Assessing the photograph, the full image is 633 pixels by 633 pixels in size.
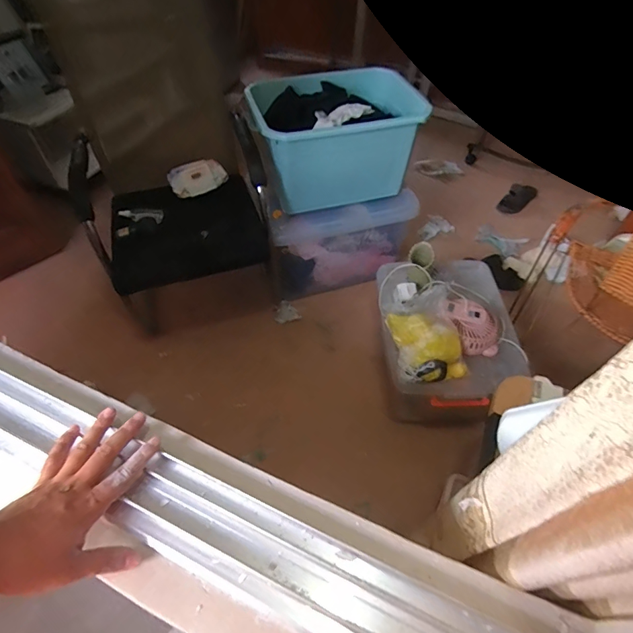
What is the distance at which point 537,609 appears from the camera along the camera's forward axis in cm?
34.4

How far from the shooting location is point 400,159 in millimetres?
1400

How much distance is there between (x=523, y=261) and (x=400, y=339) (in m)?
0.969

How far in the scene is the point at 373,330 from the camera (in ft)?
5.305

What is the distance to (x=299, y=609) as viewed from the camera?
349 millimetres

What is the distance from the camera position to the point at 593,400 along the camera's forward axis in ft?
0.804

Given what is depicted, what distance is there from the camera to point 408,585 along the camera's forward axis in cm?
35.0

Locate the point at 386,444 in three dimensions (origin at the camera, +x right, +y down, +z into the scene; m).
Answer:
(0.236, 0.434, 1.386)

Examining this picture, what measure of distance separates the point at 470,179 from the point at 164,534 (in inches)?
91.21

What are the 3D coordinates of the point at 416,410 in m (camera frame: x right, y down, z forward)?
(0.334, 0.316, 1.367)

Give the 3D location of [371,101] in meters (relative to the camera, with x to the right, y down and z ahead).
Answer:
(0.210, -0.815, 1.546)

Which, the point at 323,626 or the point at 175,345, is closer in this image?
the point at 323,626

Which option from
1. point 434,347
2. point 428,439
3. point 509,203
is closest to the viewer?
point 434,347

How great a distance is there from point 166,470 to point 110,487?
2.21 inches

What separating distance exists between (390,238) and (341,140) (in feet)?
1.518

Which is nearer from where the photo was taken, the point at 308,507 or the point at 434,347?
the point at 308,507

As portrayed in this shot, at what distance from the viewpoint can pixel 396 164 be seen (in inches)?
55.41

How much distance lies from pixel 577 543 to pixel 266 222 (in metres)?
1.217

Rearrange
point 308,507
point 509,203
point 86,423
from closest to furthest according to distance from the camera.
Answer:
point 308,507 < point 86,423 < point 509,203

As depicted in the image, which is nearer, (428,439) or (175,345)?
(428,439)

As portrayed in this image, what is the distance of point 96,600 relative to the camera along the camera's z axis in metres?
1.060

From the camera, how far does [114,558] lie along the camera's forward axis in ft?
1.182

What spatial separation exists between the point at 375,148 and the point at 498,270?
0.820 m
